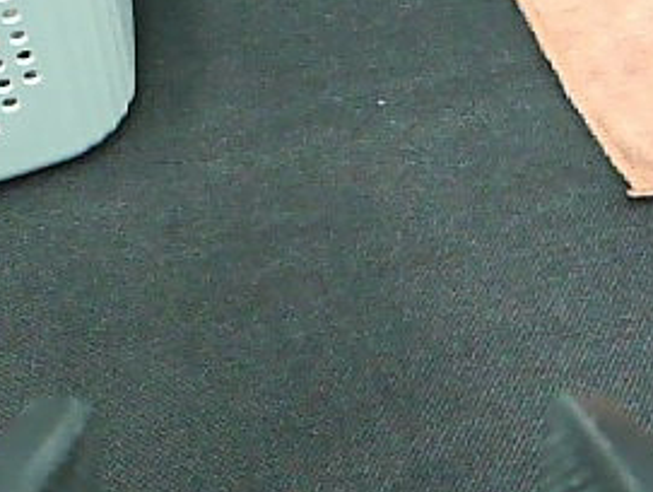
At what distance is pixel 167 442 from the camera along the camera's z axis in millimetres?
397

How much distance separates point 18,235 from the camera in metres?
0.449

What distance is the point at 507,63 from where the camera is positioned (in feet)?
1.620

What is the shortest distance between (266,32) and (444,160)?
0.340 feet

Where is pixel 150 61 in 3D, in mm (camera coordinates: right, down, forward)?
(-75, -79, 502)

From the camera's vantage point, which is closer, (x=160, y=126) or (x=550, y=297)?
(x=550, y=297)

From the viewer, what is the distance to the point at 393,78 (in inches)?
19.35

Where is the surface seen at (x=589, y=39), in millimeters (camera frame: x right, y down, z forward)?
(111, -87, 500)

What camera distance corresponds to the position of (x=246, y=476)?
0.388 m

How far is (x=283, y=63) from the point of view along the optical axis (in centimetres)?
49.9

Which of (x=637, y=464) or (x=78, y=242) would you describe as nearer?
(x=637, y=464)

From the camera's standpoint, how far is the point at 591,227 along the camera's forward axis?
1.450 feet

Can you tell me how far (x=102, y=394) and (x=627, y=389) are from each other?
17.7cm

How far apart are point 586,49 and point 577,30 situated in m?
0.012

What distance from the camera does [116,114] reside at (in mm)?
469

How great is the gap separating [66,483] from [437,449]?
0.946 feet

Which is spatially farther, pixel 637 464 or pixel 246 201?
pixel 246 201

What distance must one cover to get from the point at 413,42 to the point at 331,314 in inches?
5.57

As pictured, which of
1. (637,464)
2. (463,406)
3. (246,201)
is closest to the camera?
(637,464)

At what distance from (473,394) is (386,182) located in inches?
3.80

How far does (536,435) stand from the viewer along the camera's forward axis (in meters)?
0.393

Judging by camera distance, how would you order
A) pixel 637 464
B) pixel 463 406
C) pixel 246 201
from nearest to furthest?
pixel 637 464, pixel 463 406, pixel 246 201

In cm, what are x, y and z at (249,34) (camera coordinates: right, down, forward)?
(-3.3, -9.1, 50.9)
